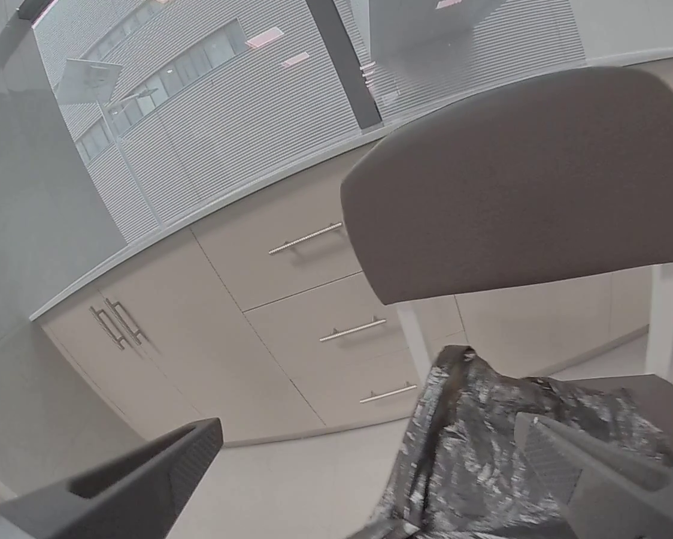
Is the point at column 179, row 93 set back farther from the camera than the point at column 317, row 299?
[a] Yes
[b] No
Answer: a
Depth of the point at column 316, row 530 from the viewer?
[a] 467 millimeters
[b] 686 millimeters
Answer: b
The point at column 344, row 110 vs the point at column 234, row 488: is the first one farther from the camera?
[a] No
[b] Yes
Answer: a
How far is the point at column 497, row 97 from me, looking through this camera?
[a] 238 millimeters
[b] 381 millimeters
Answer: a
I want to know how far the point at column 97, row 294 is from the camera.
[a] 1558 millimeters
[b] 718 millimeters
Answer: b
